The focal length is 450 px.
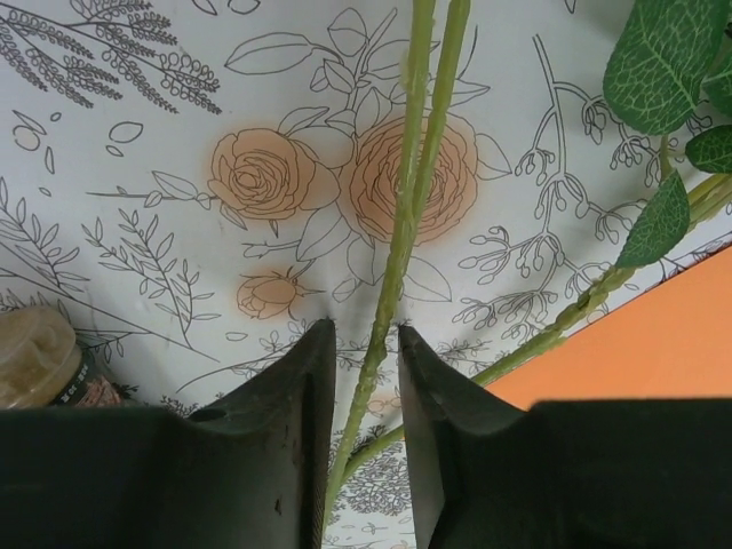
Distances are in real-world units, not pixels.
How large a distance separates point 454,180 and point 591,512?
107mm

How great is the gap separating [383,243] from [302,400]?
2.51 inches

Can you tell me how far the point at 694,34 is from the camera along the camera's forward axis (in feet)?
0.303

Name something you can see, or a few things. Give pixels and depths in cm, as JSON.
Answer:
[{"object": "paper", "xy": [641, 344], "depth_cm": 17.3}]

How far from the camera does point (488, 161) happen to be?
12.4 centimetres

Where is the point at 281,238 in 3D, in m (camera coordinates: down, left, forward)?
(-0.011, 0.023, 0.132)

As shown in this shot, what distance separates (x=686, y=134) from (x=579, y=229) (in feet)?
0.124

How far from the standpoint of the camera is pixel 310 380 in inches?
3.73

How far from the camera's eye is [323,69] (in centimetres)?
10.7

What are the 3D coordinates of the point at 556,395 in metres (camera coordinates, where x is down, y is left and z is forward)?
(0.050, -0.081, 0.186)

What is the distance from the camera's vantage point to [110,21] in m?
0.097

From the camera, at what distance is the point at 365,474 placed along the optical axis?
8.04 inches

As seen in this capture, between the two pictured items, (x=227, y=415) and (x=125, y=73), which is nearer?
(x=227, y=415)

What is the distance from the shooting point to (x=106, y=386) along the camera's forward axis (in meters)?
0.140

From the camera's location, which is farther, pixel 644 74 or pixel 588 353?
pixel 588 353

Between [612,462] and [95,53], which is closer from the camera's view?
[612,462]

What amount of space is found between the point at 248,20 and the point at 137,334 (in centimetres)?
10.2

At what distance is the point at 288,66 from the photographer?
106 mm
